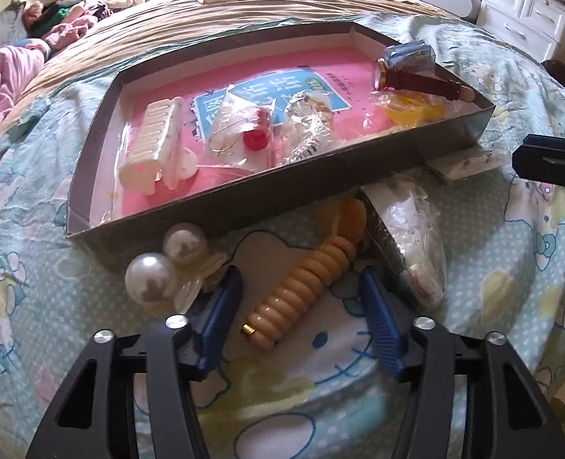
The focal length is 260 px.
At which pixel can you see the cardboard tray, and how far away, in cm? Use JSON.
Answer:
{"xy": [232, 211], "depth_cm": 12.0}

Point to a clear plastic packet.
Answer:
(418, 245)

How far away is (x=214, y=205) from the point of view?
4.36 inches

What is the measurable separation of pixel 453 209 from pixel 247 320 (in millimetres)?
135

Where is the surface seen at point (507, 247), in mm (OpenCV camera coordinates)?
(133, 14, 112)

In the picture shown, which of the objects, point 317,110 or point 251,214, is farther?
point 317,110

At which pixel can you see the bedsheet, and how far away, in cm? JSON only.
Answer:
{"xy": [511, 262], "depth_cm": 10.4}

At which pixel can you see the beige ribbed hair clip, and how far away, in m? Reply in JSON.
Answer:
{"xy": [300, 283], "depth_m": 0.107}

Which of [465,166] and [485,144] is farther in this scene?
[485,144]

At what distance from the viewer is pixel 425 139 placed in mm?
133

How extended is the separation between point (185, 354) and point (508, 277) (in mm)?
152

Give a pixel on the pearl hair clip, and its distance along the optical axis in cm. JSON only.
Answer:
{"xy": [169, 270], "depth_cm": 9.6}

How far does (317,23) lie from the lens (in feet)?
0.802

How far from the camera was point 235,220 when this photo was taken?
0.419 ft

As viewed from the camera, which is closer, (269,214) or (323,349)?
(323,349)

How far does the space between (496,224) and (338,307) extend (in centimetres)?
12.0

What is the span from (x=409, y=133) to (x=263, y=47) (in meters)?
0.224

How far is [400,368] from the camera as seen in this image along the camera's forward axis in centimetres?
6.2

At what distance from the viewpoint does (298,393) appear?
0.305 feet

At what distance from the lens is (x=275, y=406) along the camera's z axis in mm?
90

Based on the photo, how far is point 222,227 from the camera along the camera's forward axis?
0.128m

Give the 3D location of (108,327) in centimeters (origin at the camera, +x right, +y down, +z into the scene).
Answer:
(-9.3, 5.4, 10.9)
